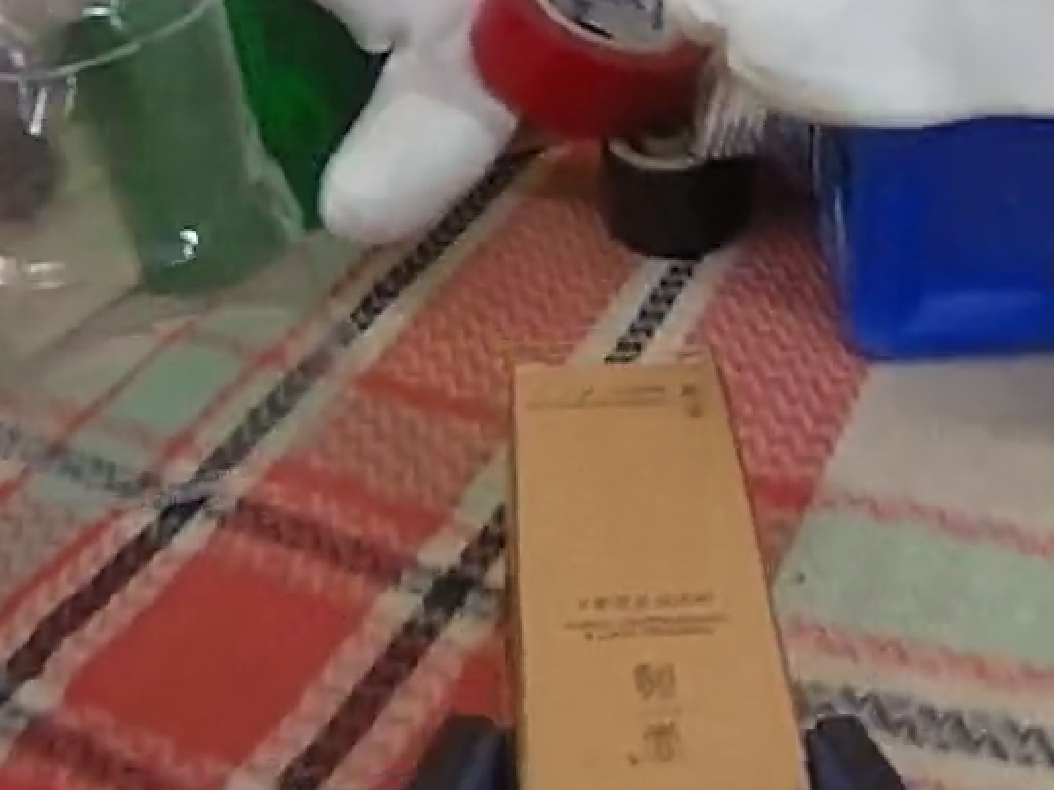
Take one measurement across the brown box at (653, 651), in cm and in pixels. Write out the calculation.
Actual size ~ 2.6 cm
Opposite edges: (512, 653), (780, 650)
Size in the image = sqrt((780 - 512)**2 + (653 - 650)**2) = 268 px
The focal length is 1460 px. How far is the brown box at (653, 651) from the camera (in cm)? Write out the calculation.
Depth = focal length * actual size / size in the image = 1460 * 2.6 / 268 = 14.2 cm
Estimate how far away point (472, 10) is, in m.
0.28
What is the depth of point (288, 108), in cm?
28.3
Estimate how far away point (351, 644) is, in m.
0.20
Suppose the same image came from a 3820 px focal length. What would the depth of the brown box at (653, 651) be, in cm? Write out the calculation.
Depth = focal length * actual size / size in the image = 3820 * 2.6 / 268 = 37.1 cm
